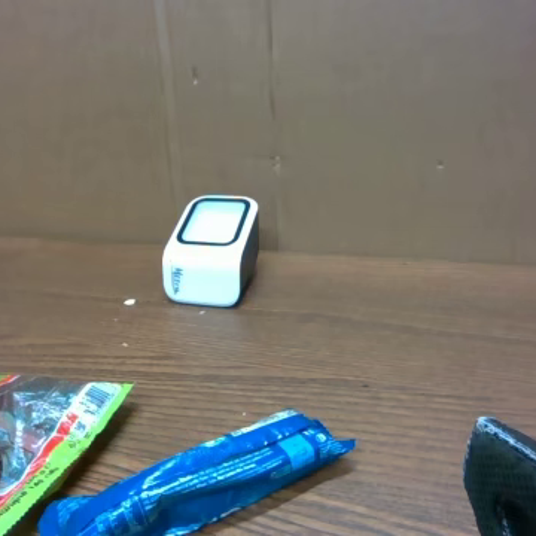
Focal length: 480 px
For alignment with the blue wrapper at column 219, row 477, how should the TCP move sideways and vertically in the tool frame, in mm?
6 to the left, then 153 down
Relative to the gripper, how far over to the left or right is the green snack bag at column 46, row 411, in mm?
134 to the left
i need the depth for the blue wrapper at column 219, row 477
Measure in mm. Leave out the unit.
275
